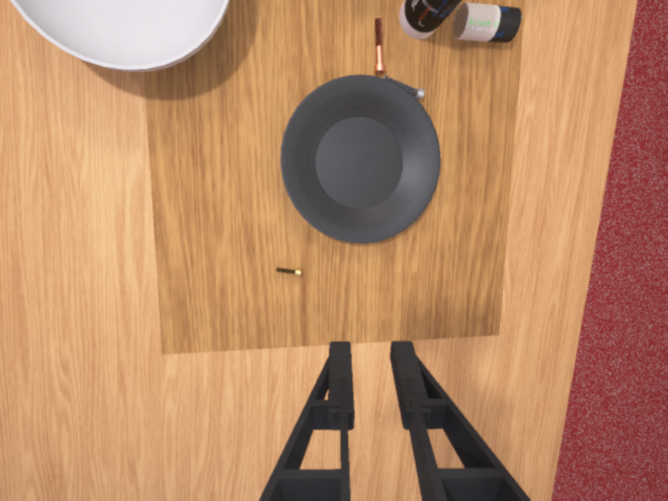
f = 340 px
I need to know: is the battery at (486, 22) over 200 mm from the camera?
Yes.
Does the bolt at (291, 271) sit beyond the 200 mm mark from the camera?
Yes.
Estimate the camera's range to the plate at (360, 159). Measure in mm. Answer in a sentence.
The image puts the plate at (360, 159) at a depth of 384 mm.
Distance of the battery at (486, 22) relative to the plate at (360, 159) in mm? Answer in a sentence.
The segment joining the plate at (360, 159) and the battery at (486, 22) has a length of 190 mm.
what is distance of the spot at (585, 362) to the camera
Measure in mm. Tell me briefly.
The spot at (585, 362) sits 1530 mm from the camera.
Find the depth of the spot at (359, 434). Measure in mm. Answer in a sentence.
Seen from the camera, the spot at (359, 434) lies at a depth of 438 mm.
